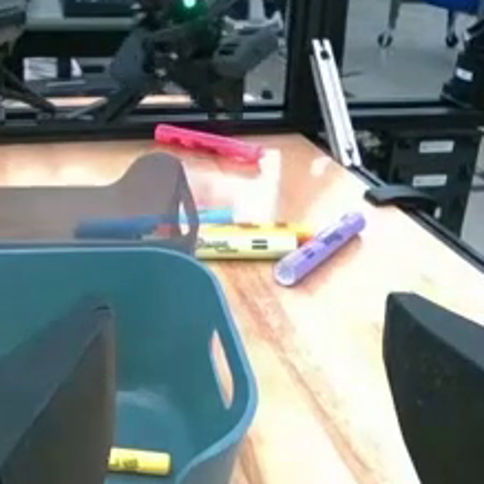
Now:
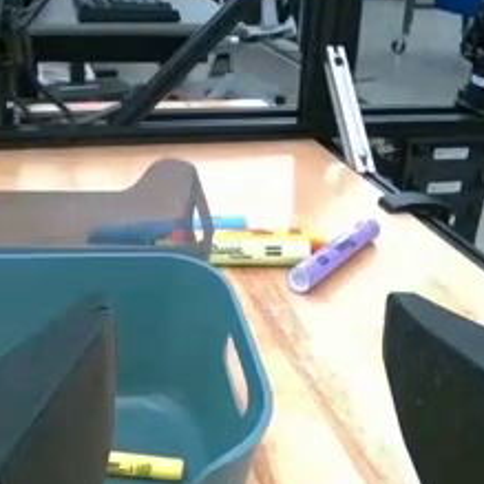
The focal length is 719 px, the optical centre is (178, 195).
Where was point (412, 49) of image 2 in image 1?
[397, 43]
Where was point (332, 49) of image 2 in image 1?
[318, 43]
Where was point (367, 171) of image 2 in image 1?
[353, 164]
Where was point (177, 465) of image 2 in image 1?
[164, 459]
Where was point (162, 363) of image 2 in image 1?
[148, 358]
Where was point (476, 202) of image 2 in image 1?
[461, 195]
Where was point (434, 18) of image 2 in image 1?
[419, 12]
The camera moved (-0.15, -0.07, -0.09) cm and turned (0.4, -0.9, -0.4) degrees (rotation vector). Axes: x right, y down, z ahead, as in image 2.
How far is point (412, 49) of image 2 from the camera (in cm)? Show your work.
In image 1: (397, 43)
Lens distortion: small
Corrected for the turn = (397, 43) rotated by (-0.4, 0.9, 0.4) degrees = (410, 49)
Shift in x = 410 − 412 = -2 px, too small to triangulate
Depth by eye ≈ 491.8 cm
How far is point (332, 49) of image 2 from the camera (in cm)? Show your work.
In image 1: (318, 43)
Lens distortion: small
Corrected for the turn = (318, 43) rotated by (-0.4, 0.9, 0.4) degrees = (331, 49)
Shift in x = 331 − 332 = -1 px, too small to triangulate
Depth by eye ≈ 77.5 cm
